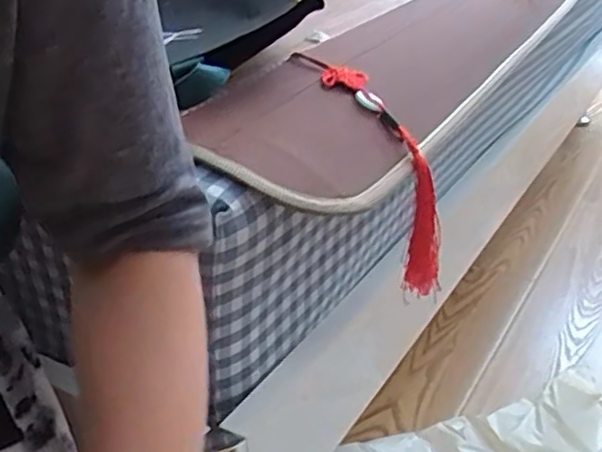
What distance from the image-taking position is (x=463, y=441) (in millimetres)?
825

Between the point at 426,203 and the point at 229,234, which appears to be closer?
the point at 229,234

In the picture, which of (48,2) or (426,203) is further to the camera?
(426,203)

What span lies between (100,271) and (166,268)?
0.038 m

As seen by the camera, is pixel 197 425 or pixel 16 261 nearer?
pixel 197 425

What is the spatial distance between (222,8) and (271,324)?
32.0cm

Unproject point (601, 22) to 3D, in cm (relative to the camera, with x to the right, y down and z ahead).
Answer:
(62.8, -42.0, 149.3)

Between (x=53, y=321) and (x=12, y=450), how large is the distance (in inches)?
4.32

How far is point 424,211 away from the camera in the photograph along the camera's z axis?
55.4cm

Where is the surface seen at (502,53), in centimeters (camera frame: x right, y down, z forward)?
(27.8, -23.6, 97.4)

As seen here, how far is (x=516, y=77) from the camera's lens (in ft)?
4.964

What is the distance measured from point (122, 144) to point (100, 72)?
0.037m

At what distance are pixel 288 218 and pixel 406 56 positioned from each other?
2.466 ft

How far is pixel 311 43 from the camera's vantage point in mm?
685

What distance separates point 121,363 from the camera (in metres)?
0.340

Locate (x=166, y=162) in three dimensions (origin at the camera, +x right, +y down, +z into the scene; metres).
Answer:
(-0.069, -0.032, 0.348)

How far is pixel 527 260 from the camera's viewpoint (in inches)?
51.38

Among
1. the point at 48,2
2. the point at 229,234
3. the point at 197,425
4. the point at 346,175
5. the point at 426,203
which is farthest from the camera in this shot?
the point at 426,203

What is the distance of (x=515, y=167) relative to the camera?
1644 mm

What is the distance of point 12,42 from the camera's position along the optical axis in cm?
26.8

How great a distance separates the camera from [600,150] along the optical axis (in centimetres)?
191.0

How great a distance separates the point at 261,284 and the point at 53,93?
23.9 centimetres

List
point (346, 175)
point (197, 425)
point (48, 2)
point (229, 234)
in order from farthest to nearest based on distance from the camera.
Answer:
point (346, 175)
point (229, 234)
point (197, 425)
point (48, 2)
